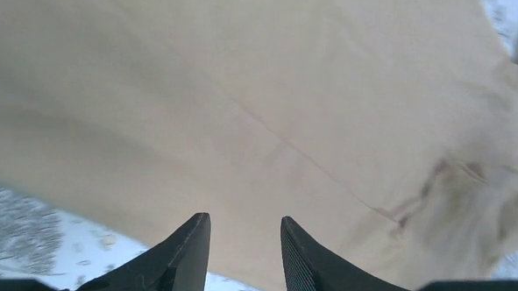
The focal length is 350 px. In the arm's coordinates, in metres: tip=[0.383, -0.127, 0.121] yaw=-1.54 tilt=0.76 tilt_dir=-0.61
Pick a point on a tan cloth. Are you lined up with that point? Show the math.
Tan cloth: pixel (335, 99)
Spot straight below the gripper: (169, 170)
Gap right in the image ≈ 0.138 m
Gap up in the image ≈ 0.044 m
Image right, in the arm's axes = (cos(yaw), sin(yaw)) = (cos(-1.54), sin(-1.54)) = (0.031, -1.000)
Image up, in the arm's axes = (-sin(yaw), cos(yaw)) = (1.000, 0.031)
Move = gap right × image right + gap up × image up = 0.138 × (0.031, -1.000) + 0.044 × (1.000, 0.031) = (0.048, -0.137) m
Goal = tip + move = (0.383, -0.127) + (0.048, -0.137) = (0.431, -0.264) m
Length of the move = √(0.048² + (-0.137)²) = 0.145 m
Lined up (within 0.02 m)? 0.145 ≥ 0.02, so no
